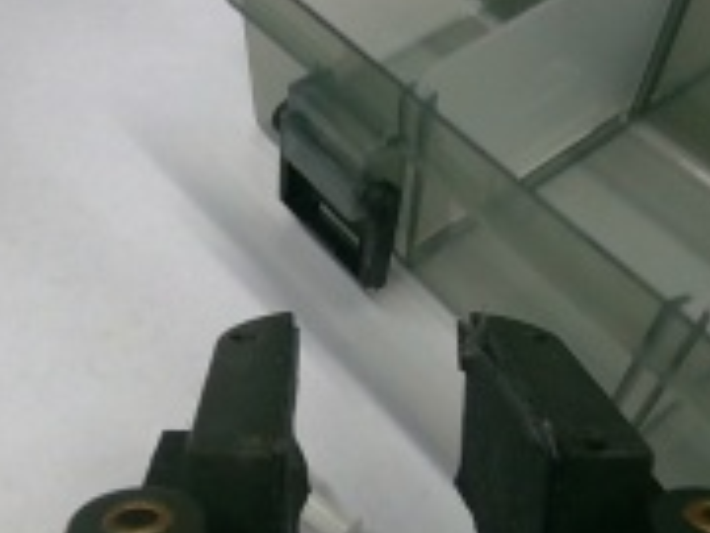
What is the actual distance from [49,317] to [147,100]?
0.189 feet

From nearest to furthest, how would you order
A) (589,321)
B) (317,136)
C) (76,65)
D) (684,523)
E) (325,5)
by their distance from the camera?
(684,523)
(589,321)
(317,136)
(325,5)
(76,65)

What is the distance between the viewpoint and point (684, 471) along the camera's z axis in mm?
115

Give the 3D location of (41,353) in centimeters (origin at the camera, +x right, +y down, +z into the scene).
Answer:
(-5.5, 1.5, 14.7)

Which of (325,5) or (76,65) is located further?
(76,65)

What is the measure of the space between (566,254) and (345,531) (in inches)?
2.03

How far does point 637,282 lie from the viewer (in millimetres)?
106

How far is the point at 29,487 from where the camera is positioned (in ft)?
0.431

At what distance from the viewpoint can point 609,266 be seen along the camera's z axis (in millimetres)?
108

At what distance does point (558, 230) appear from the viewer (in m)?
0.112

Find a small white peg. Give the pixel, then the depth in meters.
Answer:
(333, 527), 0.126 meters

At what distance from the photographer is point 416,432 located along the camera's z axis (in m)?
0.139

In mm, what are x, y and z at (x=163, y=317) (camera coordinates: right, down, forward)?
(-34, 9, 152)

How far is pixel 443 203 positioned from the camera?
0.130m

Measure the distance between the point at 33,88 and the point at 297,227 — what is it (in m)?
0.071

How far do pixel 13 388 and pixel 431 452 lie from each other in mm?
71

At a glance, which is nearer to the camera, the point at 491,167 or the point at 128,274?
the point at 491,167

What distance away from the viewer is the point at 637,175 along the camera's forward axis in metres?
0.173
